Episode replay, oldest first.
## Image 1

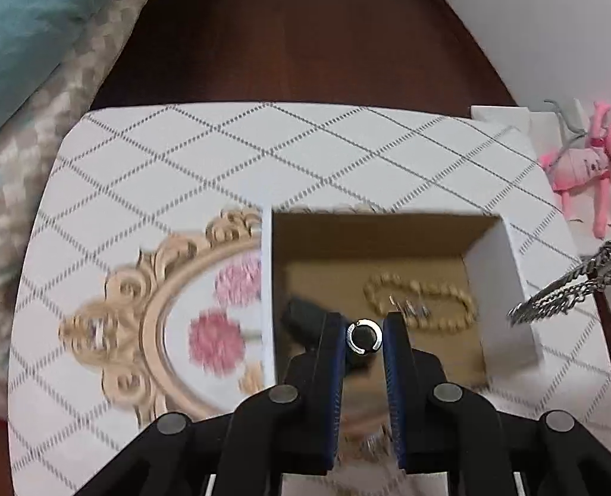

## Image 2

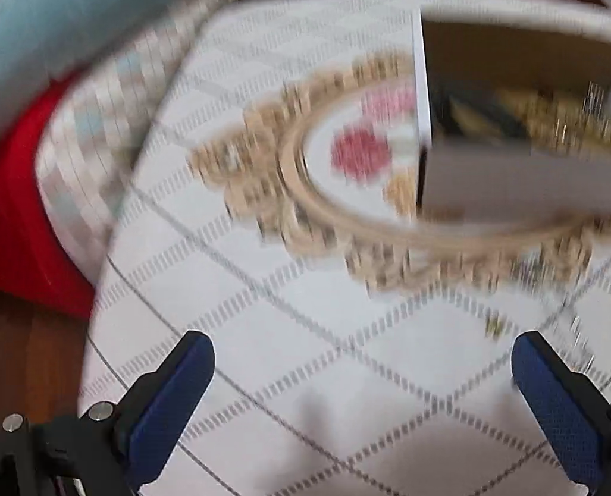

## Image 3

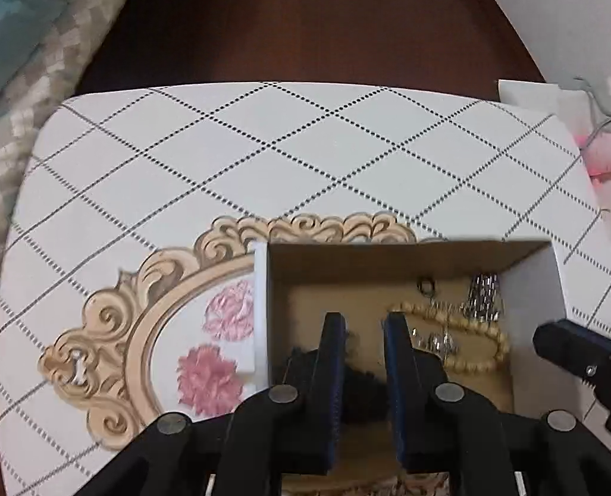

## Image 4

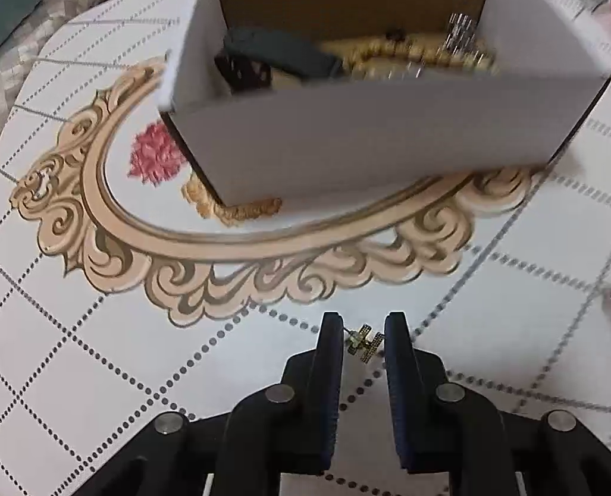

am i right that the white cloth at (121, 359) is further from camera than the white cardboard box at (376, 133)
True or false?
true
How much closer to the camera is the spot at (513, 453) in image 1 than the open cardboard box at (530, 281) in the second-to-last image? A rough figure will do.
150 mm
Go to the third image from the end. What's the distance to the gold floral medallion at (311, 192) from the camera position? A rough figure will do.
243 mm
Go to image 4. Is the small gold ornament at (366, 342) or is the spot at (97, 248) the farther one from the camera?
the spot at (97, 248)
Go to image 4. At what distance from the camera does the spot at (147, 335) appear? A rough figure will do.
158 mm
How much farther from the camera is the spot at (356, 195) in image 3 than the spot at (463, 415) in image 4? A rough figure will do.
202 mm
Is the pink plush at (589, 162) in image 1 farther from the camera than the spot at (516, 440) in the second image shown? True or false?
true
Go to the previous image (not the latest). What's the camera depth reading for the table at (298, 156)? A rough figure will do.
280 mm
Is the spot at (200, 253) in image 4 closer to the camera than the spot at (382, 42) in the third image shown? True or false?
true
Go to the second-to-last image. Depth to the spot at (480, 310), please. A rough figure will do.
240 mm
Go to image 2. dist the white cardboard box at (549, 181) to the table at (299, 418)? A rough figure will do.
189 mm
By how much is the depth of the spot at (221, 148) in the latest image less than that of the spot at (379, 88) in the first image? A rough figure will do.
947 mm
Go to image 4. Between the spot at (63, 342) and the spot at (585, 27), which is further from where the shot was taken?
the spot at (585, 27)
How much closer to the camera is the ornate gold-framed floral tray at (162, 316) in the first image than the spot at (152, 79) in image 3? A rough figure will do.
600 mm
